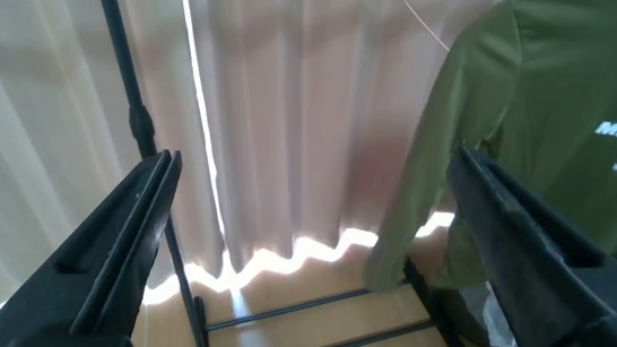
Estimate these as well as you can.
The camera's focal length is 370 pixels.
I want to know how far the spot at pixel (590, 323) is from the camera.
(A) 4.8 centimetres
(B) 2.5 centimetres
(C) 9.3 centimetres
C
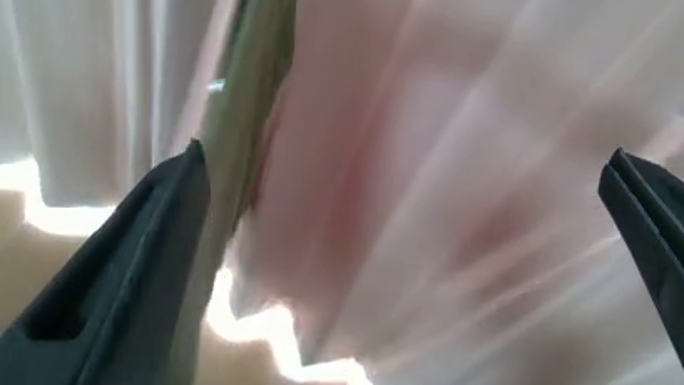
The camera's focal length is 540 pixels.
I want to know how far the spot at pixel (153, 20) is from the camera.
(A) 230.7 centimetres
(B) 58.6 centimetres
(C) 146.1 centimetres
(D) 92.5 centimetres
B
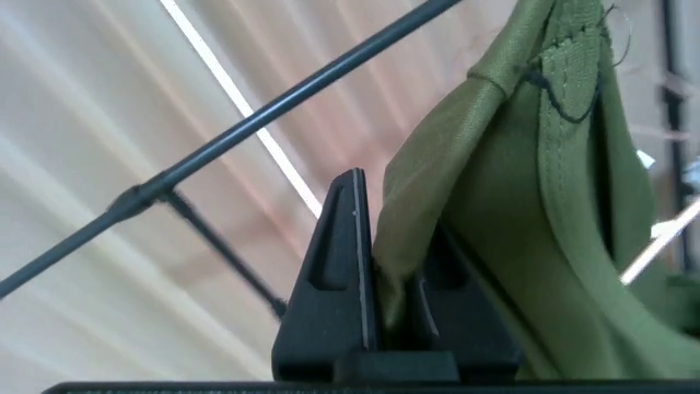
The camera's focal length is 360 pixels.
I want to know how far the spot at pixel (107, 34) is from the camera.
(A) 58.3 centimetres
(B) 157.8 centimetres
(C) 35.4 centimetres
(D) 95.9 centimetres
A
